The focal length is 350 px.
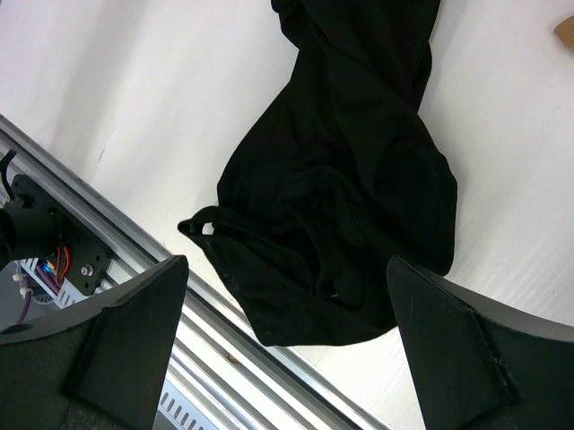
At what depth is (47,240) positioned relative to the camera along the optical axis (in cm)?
42.1

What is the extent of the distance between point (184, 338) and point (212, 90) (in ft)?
0.880

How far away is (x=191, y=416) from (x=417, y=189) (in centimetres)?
33.8

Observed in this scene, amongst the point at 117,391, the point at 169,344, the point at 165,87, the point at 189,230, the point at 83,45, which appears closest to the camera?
the point at 117,391

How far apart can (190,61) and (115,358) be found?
0.357 metres

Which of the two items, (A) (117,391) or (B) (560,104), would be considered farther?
(B) (560,104)

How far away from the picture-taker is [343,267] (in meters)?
0.269

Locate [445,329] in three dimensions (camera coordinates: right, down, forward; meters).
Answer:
(0.043, 0.031, 0.096)

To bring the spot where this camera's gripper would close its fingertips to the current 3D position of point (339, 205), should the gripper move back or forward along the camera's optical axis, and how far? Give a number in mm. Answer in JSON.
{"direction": "forward", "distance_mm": 130}

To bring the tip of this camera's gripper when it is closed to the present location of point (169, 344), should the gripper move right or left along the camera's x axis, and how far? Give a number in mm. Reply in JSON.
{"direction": "left", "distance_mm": 43}

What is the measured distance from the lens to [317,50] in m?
0.282

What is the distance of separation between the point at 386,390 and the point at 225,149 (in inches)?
10.77

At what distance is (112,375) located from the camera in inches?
3.47

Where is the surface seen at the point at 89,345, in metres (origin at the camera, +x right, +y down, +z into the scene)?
(-0.045, 0.028, 0.078)

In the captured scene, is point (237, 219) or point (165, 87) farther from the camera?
point (165, 87)

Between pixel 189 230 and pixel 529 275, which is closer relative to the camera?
pixel 529 275

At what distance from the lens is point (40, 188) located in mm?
462

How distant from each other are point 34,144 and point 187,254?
0.297 meters

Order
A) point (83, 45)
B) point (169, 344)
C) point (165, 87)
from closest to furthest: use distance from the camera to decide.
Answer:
point (169, 344) → point (165, 87) → point (83, 45)

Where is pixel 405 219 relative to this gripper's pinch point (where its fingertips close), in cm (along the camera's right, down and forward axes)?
(8.7, -1.9, 11.0)

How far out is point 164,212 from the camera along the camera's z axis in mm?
392

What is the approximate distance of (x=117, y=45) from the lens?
0.414 m

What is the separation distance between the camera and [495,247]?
272mm

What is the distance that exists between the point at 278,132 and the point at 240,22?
133 millimetres

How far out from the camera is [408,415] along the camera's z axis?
299mm

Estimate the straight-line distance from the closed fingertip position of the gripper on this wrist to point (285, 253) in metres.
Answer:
0.156

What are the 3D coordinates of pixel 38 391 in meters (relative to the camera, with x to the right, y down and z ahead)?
(-0.046, 0.031, 0.063)
